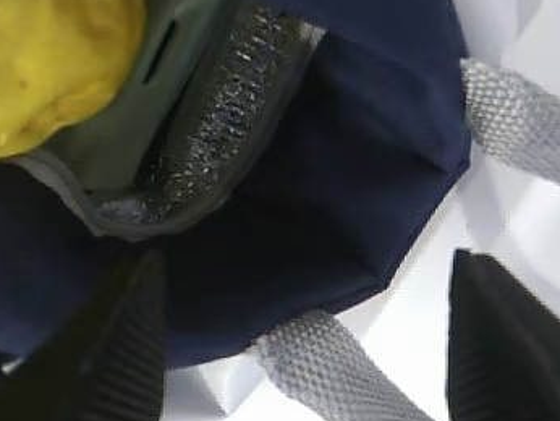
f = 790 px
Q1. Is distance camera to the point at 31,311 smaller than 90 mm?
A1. no

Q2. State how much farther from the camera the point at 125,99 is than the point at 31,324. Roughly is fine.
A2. 42 mm

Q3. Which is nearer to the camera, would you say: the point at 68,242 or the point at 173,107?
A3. the point at 68,242

